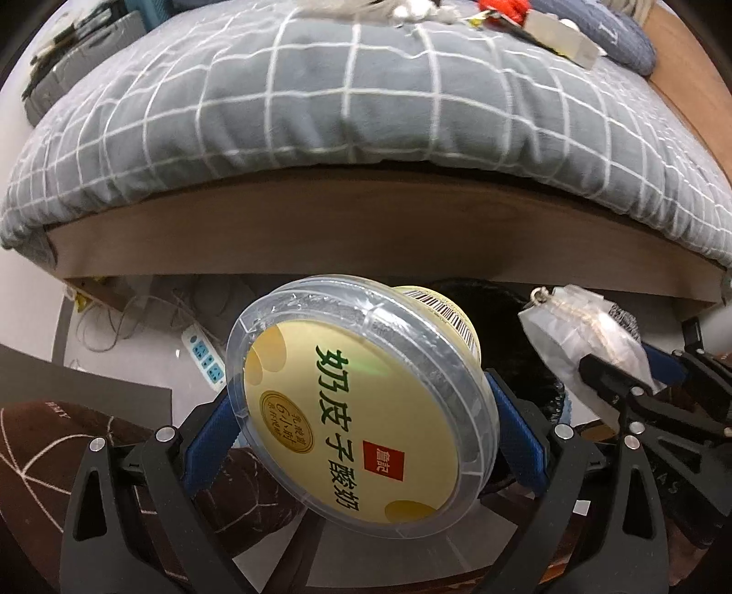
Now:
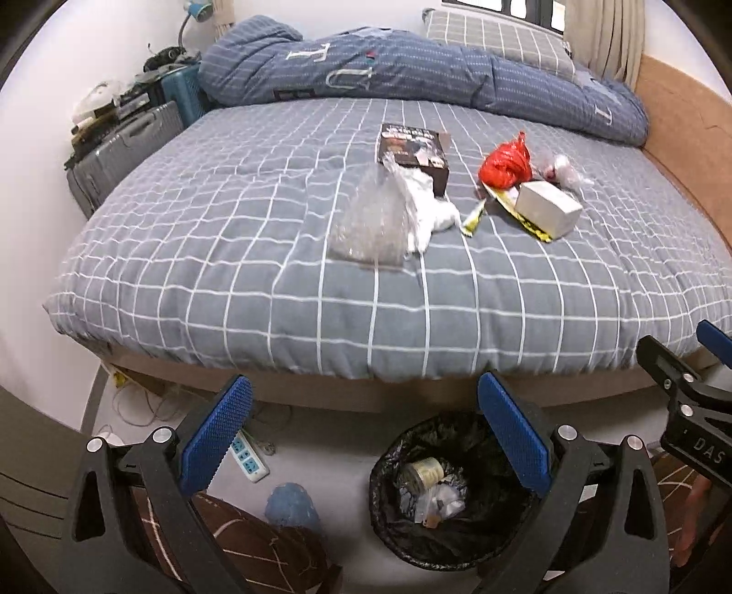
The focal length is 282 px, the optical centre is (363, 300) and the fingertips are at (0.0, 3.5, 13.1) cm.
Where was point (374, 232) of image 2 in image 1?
out of view
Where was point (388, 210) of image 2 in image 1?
out of view
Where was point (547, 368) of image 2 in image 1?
[597, 178]
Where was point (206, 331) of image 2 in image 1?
[124, 133]
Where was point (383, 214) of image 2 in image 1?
out of view
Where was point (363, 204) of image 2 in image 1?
out of view
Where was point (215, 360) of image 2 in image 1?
[132, 175]
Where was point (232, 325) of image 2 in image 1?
[155, 112]
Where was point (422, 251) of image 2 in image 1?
[417, 18]
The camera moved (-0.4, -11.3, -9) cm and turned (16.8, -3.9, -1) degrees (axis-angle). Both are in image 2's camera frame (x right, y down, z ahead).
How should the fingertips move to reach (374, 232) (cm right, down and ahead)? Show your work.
In image 1: out of view, so can't triangulate
Depth ≈ 24.1 cm
Right of the camera = (x - centre x) · depth / focal length = (374 - 363) · 24.1 / 282 = 0.9 cm
Down from the camera = (y - centre y) · depth / focal length = (232 - 300) · 24.1 / 282 = -5.8 cm
From the fingertips = (right, down, depth) - fingertips = (0.9, -5.8, 24.1) - (0.0, 3.5, 13.1) = (0.9, -9.3, 11.0) cm
Between the fingers? no
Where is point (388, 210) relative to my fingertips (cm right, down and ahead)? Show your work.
In image 1: out of view, so can't triangulate
Depth ≈ 25.3 cm
Right of the camera ≈ 2.3 cm
Down from the camera ≈ -8.3 cm
From the fingertips = (right, down, depth) - fingertips = (2.3, -8.3, 25.3) - (0.0, 3.5, 13.1) = (2.3, -11.8, 12.2) cm
Between the fingers? no
